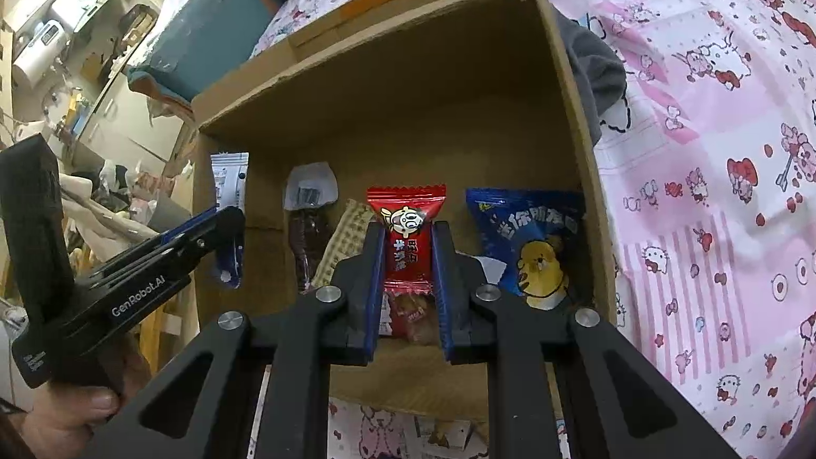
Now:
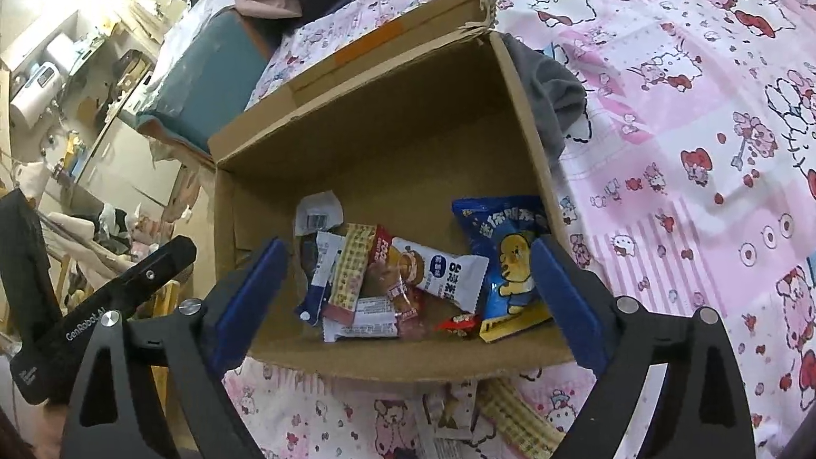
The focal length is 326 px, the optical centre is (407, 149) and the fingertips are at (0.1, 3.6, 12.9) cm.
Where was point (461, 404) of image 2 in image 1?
[456, 424]
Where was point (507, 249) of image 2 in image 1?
[528, 255]
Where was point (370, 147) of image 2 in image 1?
[374, 116]
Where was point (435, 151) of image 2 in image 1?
[451, 126]
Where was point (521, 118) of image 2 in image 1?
[567, 92]
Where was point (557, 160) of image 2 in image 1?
[593, 148]
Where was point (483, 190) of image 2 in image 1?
[505, 179]
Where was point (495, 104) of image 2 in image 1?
[528, 74]
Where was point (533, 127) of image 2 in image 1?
[578, 105]
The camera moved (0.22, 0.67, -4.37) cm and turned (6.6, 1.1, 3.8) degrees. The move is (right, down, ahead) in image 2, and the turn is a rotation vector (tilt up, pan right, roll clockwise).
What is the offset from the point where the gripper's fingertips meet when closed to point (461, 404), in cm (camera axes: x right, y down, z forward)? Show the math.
In image 1: (456, 424)
Lens distortion: too large to triangulate
Estimated depth ≈ 16.9 cm
Right of the camera ≈ 3.7 cm
Down from the camera ≈ 17.3 cm
From the fingertips = (right, down, depth) - fingertips = (3.7, 17.3, 16.9) - (0.1, 3.6, 12.9) = (3.6, 13.7, 4.0) cm
Would the fingertips close on that exact spot? no
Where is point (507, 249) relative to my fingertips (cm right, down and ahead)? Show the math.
In image 1: (528, 255)
Lens distortion: small
Without the rotation = (528, 255) rotated by (-6.6, -1.1, -3.8) degrees = (534, 289)
Shift in y = 289 - 249 = 40 px
Pixels from centre = 289 - 149 = 140 px
Depth = (focal length * move down - pixels from centre * move ahead) / shift = (326 * 0.67 - 140 * (-4.37)) / 40 = (218.42 - (-611.8)) / 40 = 830.22 / 40 = 20.8 cm
Right of the camera ≈ 6.8 cm
Down from the camera ≈ 6.8 cm
From the fingertips = (right, down, depth) - fingertips = (6.8, 6.8, 20.8) - (0.1, 3.6, 12.9) = (6.7, 3.2, 7.9) cm
Would the fingertips close on that exact spot? no
